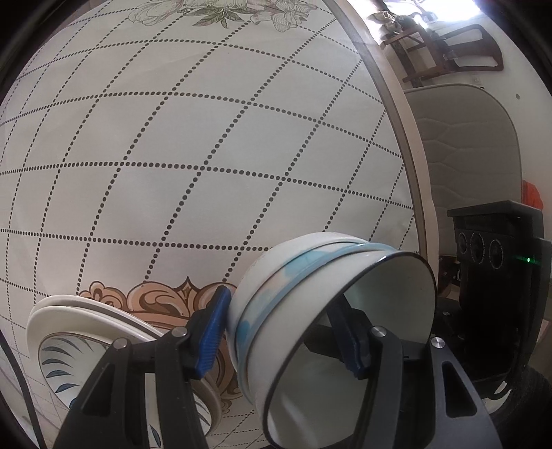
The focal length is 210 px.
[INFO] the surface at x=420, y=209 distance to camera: 9.4 inches
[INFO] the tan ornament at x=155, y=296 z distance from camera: 5.6 inches
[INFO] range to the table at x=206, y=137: 5.4 inches
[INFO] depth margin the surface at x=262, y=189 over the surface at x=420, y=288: 1.9 inches
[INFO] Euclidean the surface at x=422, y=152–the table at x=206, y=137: 10.4 inches
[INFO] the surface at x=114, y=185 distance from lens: 4.6 inches
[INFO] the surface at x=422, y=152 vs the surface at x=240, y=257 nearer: the surface at x=240, y=257
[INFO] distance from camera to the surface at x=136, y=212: 5.0 inches
